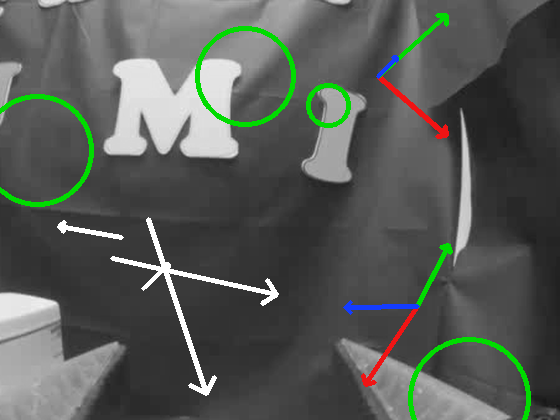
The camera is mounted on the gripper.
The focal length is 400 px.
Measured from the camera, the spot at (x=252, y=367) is 46 inches away.
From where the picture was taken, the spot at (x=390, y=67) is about 47 inches away.
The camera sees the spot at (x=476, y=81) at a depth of 37 inches.
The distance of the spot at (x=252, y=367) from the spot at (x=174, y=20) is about 51 inches.
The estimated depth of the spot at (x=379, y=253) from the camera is 47 inches.
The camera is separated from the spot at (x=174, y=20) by 44 inches.
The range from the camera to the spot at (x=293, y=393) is 46 inches.
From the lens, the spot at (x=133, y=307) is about 44 inches away.
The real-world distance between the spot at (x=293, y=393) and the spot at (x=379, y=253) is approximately 23 inches.
